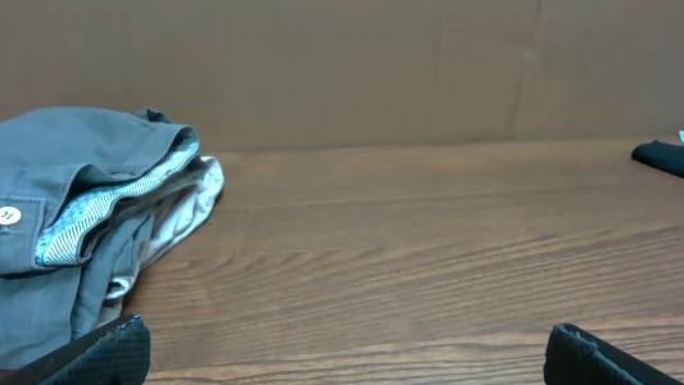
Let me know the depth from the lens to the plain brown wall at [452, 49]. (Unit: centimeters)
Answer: 58.9 cm.
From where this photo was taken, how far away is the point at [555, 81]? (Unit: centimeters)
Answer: 64.3 cm.
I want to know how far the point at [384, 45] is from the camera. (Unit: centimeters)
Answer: 57.1 cm.
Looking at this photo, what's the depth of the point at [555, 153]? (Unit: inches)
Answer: 24.9 in.
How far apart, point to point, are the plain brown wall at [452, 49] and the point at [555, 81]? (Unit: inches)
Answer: 7.4 in.
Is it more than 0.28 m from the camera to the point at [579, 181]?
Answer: Yes.
